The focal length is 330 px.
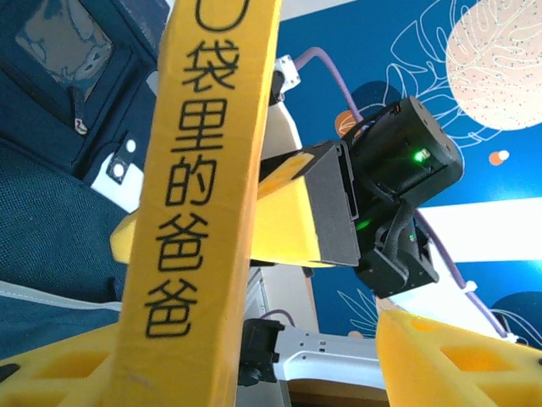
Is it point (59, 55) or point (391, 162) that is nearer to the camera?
point (391, 162)

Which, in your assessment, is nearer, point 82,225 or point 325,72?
point 82,225

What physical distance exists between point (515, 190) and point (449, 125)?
6.94 inches

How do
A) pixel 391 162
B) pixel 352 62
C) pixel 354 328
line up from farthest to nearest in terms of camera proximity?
pixel 354 328 > pixel 352 62 > pixel 391 162

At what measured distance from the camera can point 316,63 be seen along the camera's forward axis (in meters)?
0.677

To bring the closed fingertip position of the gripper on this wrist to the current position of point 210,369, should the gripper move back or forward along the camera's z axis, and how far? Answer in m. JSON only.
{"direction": "back", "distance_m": 0.048}

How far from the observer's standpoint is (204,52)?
0.054 meters

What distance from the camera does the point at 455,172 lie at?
232 millimetres

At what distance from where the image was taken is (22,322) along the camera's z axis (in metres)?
0.232

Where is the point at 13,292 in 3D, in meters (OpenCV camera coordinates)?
(-0.180, 0.064, 0.230)

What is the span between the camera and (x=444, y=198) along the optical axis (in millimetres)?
673

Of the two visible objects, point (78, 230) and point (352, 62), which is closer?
point (78, 230)

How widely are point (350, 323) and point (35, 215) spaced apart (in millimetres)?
718

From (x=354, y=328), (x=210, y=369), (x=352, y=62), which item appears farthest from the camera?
(x=354, y=328)

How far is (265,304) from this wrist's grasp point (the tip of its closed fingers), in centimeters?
78.2

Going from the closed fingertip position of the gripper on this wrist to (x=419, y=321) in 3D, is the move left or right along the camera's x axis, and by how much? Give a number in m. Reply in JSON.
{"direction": "right", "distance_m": 0.035}

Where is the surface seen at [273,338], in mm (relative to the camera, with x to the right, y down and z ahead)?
(2, 197, 477)

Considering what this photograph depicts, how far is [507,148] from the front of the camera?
61.7 cm

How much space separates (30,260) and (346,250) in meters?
0.242

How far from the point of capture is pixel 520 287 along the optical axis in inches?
26.65

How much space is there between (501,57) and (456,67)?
2.86 inches

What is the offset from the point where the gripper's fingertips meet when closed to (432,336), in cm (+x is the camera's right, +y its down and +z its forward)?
(3.4, -0.5, -2.0)

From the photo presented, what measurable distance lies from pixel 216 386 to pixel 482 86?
2.368ft

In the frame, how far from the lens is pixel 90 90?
0.322 m

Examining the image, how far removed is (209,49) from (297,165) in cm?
10.3

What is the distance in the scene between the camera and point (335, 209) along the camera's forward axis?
14.4cm

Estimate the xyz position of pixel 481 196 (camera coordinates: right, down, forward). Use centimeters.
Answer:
(41.4, -1.0, 65.2)
